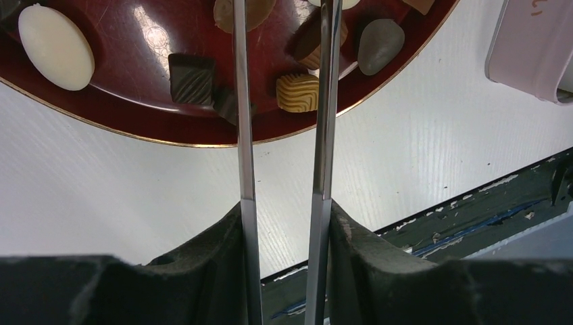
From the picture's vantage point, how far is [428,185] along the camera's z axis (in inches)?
11.63

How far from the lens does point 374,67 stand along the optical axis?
189 millimetres

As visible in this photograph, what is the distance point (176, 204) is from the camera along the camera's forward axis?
236mm

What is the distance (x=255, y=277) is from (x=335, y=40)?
9.6 cm

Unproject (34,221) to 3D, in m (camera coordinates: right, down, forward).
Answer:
(-0.190, 0.043, 0.215)

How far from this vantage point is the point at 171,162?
21.6 cm

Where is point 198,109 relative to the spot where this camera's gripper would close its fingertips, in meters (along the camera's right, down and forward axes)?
(-0.059, -0.055, 0.044)

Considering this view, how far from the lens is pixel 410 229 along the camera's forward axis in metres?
0.327

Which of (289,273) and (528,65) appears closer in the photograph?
(528,65)

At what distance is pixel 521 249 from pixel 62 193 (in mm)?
545

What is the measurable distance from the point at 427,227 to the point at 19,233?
1.242 feet

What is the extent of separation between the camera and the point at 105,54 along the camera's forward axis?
0.542 ft

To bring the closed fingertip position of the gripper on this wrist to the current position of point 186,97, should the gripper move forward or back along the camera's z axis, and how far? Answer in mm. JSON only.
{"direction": "forward", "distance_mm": 24}

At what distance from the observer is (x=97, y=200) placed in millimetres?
218

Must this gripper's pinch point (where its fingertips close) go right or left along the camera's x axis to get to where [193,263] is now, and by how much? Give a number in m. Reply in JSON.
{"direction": "left", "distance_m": 0.021}

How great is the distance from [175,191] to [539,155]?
0.371 m

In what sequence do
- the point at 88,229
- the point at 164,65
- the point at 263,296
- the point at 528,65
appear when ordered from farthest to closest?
the point at 263,296
the point at 88,229
the point at 528,65
the point at 164,65

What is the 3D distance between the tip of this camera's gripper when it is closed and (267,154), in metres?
0.087

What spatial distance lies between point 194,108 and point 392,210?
219 mm

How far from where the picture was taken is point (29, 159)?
190 millimetres

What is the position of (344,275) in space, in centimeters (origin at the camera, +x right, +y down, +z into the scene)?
(1.5, 3.1, 8.1)

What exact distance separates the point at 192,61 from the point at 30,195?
153mm

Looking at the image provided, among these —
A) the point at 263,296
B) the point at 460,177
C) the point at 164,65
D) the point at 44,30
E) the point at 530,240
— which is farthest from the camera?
the point at 530,240

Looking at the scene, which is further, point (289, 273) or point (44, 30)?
point (289, 273)

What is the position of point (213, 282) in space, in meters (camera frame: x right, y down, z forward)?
(-0.017, 0.026, 0.064)

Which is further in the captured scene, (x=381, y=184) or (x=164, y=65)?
(x=381, y=184)

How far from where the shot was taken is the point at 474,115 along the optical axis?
260mm
